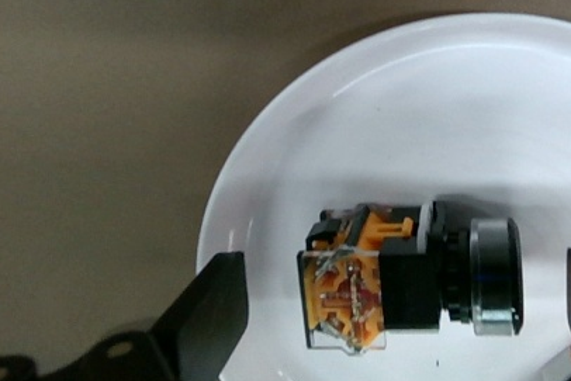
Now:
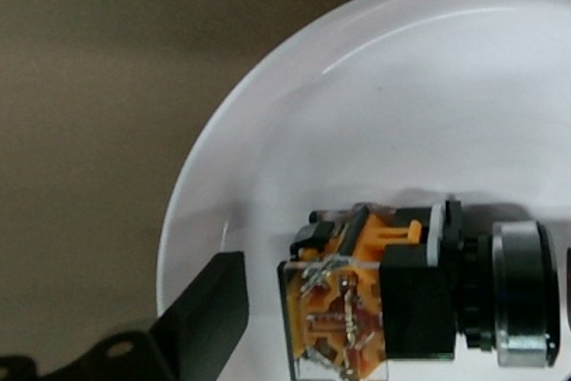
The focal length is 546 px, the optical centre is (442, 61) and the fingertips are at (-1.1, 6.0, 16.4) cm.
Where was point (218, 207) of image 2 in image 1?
[246, 205]
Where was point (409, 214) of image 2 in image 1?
[403, 212]
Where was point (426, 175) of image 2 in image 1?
[417, 178]
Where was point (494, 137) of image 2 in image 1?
[472, 146]
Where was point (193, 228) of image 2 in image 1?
[226, 222]
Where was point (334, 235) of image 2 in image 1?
[341, 230]
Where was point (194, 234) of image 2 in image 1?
[227, 226]
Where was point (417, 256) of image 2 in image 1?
[408, 247]
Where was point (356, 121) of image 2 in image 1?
[359, 134]
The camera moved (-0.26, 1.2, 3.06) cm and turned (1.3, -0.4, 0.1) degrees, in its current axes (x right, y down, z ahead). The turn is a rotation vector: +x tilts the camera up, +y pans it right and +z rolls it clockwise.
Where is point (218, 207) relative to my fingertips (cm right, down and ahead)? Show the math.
Match in image 1: (246, 205)
Lens distortion: small
Without the rotation = (246, 205) rotated by (-1.3, 0.4, -0.1) degrees = (249, 218)
Parallax in x = 249 - 218 = 31 px
Pixels from centre = 249 - 442 = -193 px
Depth = (focal length * move right - pixels from centre * move ahead) / parallax = (546 * (-0.26) - (-193) * 3.06) / 31 = (-141.96 - (-590.58)) / 31 = 448.62 / 31 = 14.5 cm
Right of the camera = (x - centre x) * depth / focal length = (218 - 442) * 14.5 / 546 = -5.9 cm
Down from the camera = (y - centre y) * depth / focal length = (207 - 61) * 14.5 / 546 = 3.9 cm
From the fingertips = (right, down, depth) - fingertips = (-5.9, 3.9, 14.5) - (-1.1, 6.0, 16.4) = (-4.8, -2.1, -1.9) cm
Is that point where the fingertips would close? no
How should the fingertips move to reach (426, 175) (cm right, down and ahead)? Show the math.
Match in image 1: (417, 178)
Lens distortion: small
Without the rotation = (417, 178) rotated by (-1.3, 0.4, -0.1) degrees = (421, 191)
Parallax in y = 191 - 175 = 16 px
Pixels from centre = 191 - 61 = 130 px
Depth = (focal length * move down - pixels from centre * move ahead) / parallax = (546 * 1.2 - 130 * 3.06) / 16 = (655.2 - 397.8) / 16 = 257.4 / 16 = 16.1 cm
Right of the camera = (x - centre x) * depth / focal length = (426 - 442) * 16.1 / 546 = -0.5 cm
Down from the camera = (y - centre y) * depth / focal length = (175 - 61) * 16.1 / 546 = 3.4 cm
From the fingertips = (right, down, depth) - fingertips = (-0.5, 3.4, 16.1) - (-1.1, 6.0, 16.4) = (0.6, -2.6, -0.3) cm
Is that point where the fingertips would close? no
